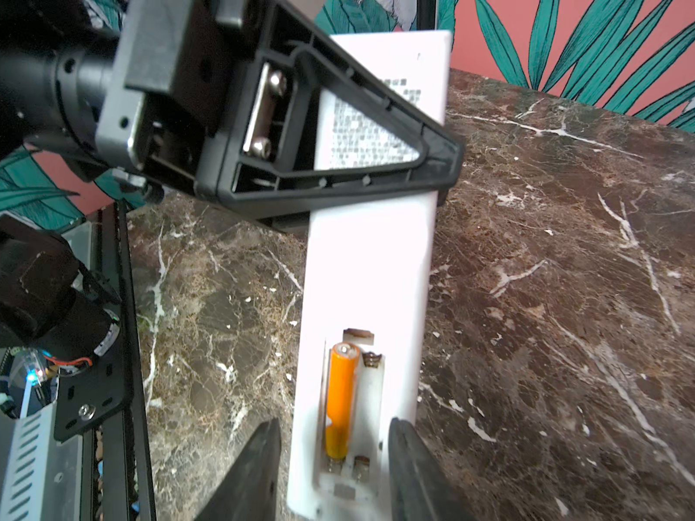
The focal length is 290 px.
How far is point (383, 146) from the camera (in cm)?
10.9
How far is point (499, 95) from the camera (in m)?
0.520
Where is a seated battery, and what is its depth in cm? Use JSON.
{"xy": [342, 396], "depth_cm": 10.8}
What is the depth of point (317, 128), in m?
0.118
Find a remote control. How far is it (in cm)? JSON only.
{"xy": [369, 262], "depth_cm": 11.1}
